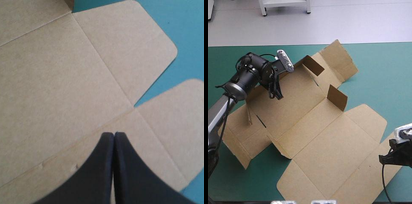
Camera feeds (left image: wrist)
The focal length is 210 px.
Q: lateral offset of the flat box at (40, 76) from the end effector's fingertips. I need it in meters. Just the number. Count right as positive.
-0.098
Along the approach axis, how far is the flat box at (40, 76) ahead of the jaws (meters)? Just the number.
0.170
